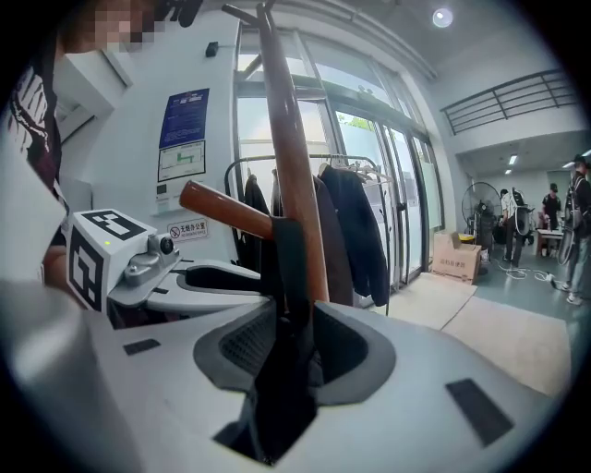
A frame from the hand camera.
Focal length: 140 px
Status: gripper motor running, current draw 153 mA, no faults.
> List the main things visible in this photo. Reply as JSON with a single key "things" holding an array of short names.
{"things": ["wooden coat stand or pole with a branch", "grey and black gripper", "white block with black and white square markers", "clothes rack with dark clothes", "glass doors and windows", "wall posters", "cardboard box", "standing fan", "people", "railing", "ceiling lights"]}
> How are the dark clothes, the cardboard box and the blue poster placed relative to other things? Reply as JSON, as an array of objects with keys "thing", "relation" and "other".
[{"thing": "dark clothes", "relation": "on", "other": "clothes rack"}, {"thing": "cardboard box", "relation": "on", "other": "floor"}, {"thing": "blue poster", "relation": "on", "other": "wall"}]
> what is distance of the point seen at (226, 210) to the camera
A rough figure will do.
around 3 inches
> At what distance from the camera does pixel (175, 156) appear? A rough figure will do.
around 23 inches
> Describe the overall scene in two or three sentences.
A wide fisheye view shows a bright indoor room with tall glass doors and white walls. A brown wooden pole with a side branch stands at the gripper in front, and dark clothes hang on a rack behind it. Several people and a large fan are in the background on the right, and another person is close by on the left.
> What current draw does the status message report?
The reported current draw is 153 mA.
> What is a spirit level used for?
A spirit level is used to check whether a surface is perfectly horizontal or vertical.
